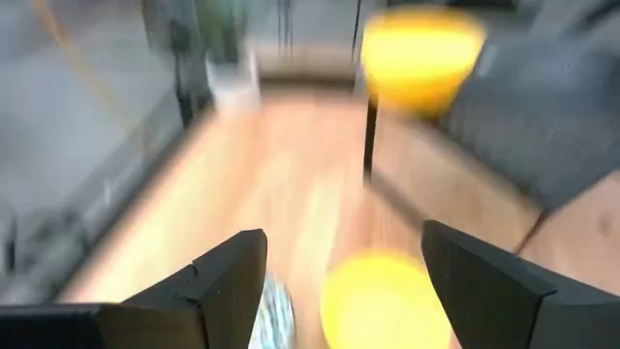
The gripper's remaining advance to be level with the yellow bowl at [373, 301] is 17.0cm.
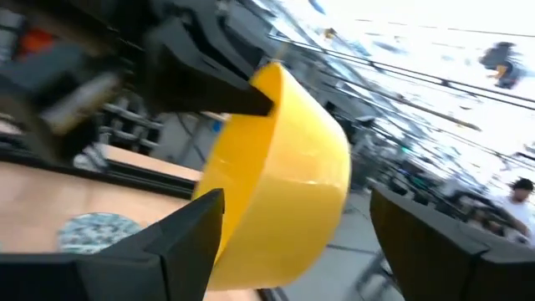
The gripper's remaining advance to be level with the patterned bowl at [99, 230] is 24.2cm.
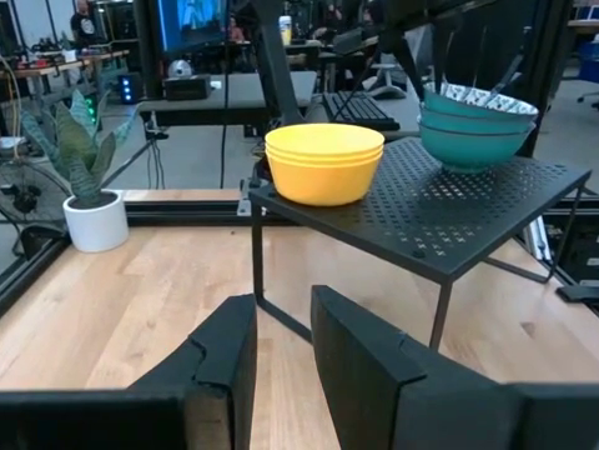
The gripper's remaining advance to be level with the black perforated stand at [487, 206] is 27.1cm.
